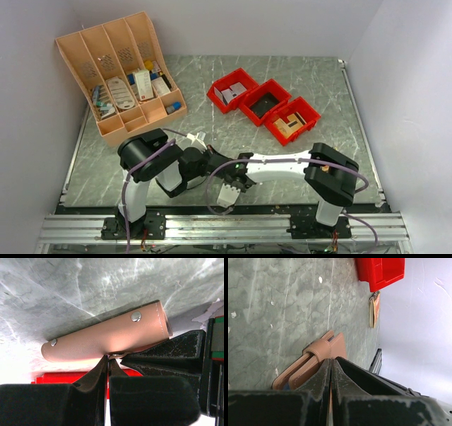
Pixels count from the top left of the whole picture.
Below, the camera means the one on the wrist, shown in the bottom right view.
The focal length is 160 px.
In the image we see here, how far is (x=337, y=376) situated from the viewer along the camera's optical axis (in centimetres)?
10.0

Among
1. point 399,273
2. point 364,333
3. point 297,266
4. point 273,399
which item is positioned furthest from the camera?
point 364,333

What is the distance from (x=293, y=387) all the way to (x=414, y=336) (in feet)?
2.067

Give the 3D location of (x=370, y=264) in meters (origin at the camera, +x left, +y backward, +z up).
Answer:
(-0.048, -0.258, 0.124)

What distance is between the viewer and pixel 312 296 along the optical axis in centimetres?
15.2

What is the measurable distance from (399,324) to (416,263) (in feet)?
0.734

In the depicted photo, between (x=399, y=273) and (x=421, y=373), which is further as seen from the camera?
(x=421, y=373)

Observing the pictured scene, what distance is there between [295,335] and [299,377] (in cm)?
3.5

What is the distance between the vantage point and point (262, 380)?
0.100m

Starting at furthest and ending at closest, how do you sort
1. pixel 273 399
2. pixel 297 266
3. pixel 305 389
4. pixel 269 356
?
pixel 297 266, pixel 269 356, pixel 305 389, pixel 273 399

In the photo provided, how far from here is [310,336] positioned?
0.497 ft

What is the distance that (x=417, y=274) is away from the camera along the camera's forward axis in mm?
584

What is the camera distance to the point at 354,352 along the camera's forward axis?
30.3 centimetres

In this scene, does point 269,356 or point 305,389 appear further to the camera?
point 269,356

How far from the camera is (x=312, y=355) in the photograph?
14.3 cm

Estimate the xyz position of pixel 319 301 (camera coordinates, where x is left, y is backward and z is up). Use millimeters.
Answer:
(21, -164, 41)

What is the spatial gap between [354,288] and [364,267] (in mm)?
39

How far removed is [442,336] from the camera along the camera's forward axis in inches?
24.12

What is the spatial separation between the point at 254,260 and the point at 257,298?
0.071 ft

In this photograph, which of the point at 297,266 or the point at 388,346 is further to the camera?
the point at 388,346

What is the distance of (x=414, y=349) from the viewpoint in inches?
26.12

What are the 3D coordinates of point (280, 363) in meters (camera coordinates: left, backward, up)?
(0.044, -0.115, -0.015)

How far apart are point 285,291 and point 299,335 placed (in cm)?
3.7
